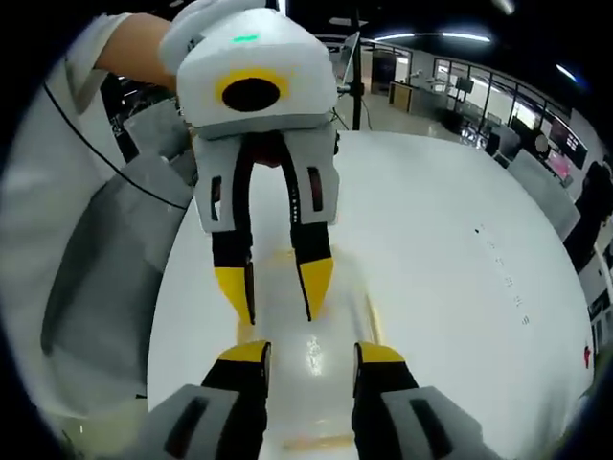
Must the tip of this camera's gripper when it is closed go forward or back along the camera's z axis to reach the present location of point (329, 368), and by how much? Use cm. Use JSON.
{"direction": "forward", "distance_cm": 6.3}

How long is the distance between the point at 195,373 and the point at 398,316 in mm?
263

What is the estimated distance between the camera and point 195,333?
21.6 cm

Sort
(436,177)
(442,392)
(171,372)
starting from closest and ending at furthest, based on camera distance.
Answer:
(442,392) → (171,372) → (436,177)

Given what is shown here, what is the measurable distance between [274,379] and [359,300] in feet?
0.46

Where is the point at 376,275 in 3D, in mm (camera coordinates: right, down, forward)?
(94, 42, 262)

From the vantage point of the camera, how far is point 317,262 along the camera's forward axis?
12.9 cm

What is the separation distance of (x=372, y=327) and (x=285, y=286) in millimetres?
122

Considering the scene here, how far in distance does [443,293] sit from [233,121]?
307mm

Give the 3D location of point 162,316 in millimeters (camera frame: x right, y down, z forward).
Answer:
(-215, 106, 227)

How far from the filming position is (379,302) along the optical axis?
23.8 centimetres

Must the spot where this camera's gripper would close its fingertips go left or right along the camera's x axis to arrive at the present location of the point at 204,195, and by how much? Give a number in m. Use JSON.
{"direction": "left", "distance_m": 0.076}

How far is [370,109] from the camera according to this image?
11.738 ft

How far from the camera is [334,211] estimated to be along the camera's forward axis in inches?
4.86

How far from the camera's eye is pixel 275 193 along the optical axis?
15.20 inches

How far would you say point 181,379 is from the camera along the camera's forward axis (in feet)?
0.57

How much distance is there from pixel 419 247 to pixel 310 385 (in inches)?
9.95

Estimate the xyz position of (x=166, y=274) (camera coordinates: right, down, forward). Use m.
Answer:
(-0.236, 0.049, 0.274)

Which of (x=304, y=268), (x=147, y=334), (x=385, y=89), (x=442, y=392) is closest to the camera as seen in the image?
(x=304, y=268)

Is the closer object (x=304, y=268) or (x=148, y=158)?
(x=304, y=268)

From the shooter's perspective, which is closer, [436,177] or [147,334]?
[147,334]

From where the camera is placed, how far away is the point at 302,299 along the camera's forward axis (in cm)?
24.7

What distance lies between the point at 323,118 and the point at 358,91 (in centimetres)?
85.0

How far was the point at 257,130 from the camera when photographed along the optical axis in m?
0.10

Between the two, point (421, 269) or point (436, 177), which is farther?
point (436, 177)

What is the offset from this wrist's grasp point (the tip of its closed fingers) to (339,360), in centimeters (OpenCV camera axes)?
(2.4, 7.3, 6.8)

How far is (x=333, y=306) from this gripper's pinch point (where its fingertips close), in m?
0.12
